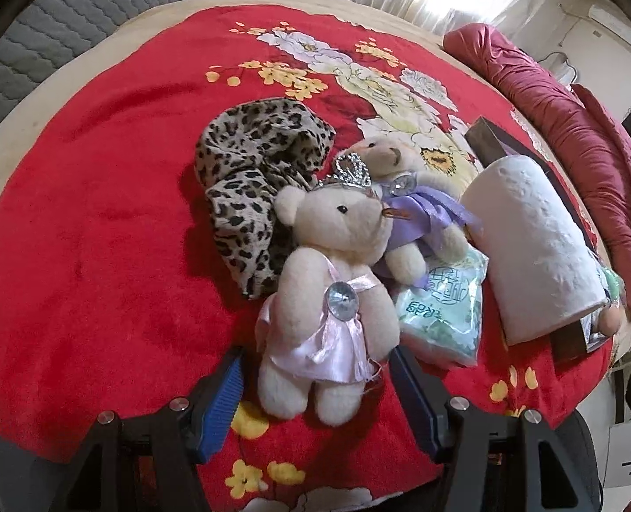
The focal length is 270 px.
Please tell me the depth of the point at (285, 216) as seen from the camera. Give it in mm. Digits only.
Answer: 112
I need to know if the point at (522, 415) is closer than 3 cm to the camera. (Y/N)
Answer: N.
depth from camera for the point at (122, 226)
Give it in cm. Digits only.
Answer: 11
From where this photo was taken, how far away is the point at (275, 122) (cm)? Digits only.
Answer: 13
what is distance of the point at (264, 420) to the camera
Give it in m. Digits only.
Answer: 0.10
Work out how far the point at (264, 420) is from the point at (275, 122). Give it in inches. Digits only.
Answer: 6
